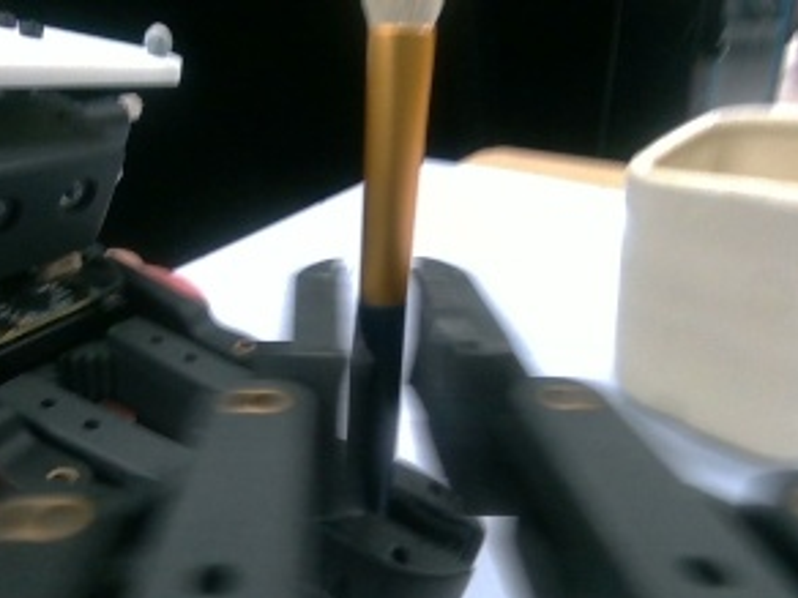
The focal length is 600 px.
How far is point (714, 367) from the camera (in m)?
0.213
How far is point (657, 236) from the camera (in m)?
0.207
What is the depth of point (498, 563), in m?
0.210
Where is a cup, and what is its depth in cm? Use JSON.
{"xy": [769, 260], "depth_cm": 18.2}
